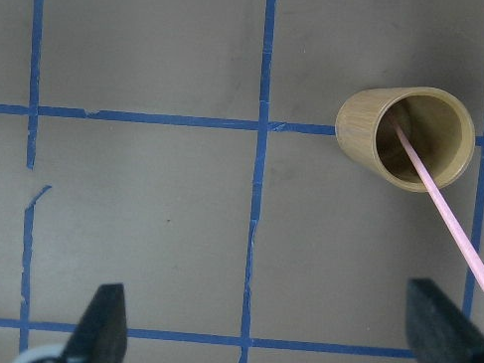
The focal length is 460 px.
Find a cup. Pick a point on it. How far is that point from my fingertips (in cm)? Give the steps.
Where the fingertips would meet: pixel (262, 290), depth ≈ 16.0 cm
Cup: pixel (435, 119), depth ≈ 41.1 cm
Ahead = object depth - fingertip depth = 41.1 - 16.0 = 25.1 cm
Right of the fingertips ≈ 17.2 cm
Down from the fingertips ≈ -6.2 cm
Total distance = √(ahead² + right² + down²) = √(25.1² + 17.2² + (-6.2)²) = 31.1 cm
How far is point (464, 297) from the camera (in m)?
0.500
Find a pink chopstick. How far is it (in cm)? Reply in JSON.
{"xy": [479, 271], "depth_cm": 29.2}
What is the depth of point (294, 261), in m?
0.499
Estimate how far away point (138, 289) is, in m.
0.505
